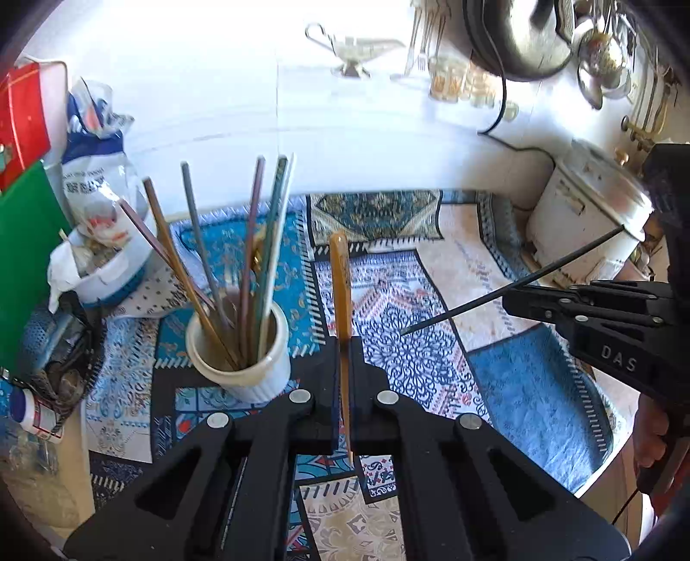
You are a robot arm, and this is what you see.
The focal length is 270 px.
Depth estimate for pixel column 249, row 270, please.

22.0 cm

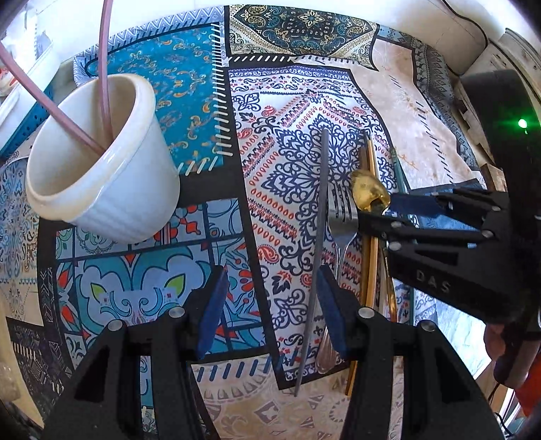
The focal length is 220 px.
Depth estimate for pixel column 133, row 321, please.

12.9 cm

